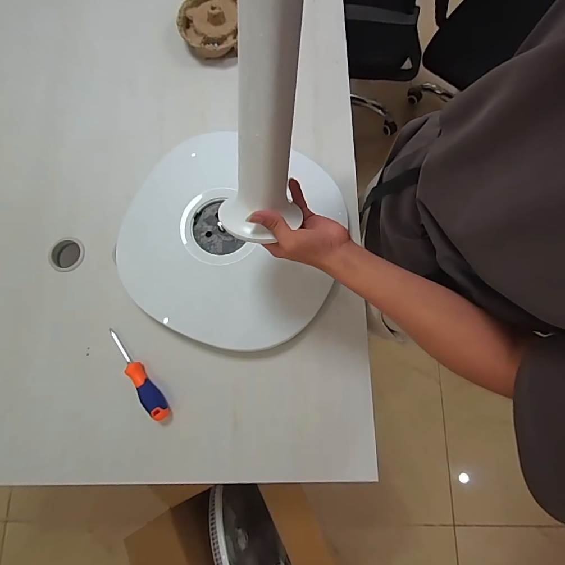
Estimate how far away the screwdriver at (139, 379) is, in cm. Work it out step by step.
Edges: (109, 329), (169, 417)
True size across the line of sight ≈ 18.3 cm
Size in the image = √((169 - 109)² + (417 - 329)²) = 107 px
Focal length ≈ 340 px
Depth = focal length · true size / size in the image = 340 · 18.3 / 107 = 58.1 cm
